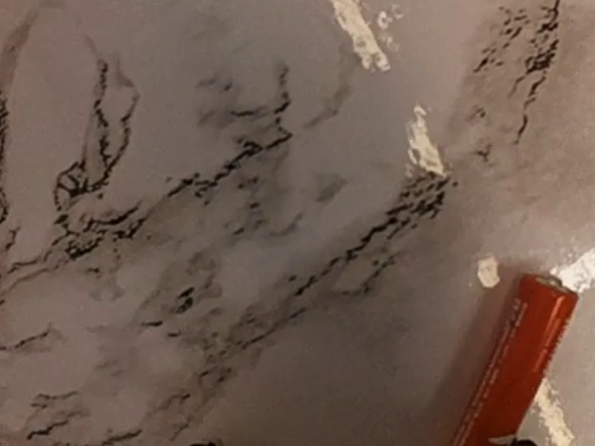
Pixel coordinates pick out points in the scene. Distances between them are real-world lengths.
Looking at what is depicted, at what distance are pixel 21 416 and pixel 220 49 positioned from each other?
0.287 feet

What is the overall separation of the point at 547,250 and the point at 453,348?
0.93 inches

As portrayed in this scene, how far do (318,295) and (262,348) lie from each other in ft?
0.047

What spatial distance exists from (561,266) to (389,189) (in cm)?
3.3

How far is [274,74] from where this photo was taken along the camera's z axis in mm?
86

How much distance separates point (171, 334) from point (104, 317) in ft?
0.045

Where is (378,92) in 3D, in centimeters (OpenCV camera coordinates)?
(1.3, -2.1, 8.4)

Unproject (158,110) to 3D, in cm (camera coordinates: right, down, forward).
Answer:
(-2.4, -1.9, 8.9)

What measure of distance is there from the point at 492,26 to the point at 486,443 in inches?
2.86

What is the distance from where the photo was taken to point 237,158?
89 mm

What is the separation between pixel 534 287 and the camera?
0.084 metres

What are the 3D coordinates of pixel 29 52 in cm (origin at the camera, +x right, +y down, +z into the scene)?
(-5.0, -3.1, 9.0)

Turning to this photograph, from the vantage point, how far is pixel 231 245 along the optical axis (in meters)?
0.092

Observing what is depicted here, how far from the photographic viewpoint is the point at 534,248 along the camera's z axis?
0.086 m

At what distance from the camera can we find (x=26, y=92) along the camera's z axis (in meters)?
0.091

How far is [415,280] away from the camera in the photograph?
0.293ft

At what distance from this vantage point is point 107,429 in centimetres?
10.2

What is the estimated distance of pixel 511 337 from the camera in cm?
8.6
